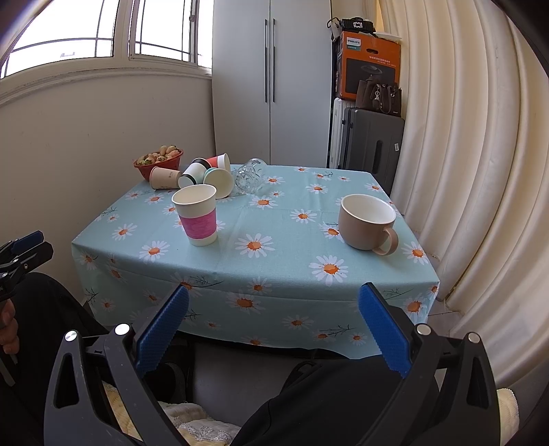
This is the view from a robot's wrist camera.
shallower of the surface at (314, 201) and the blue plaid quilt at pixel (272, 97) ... blue plaid quilt not found
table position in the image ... (260, 281)
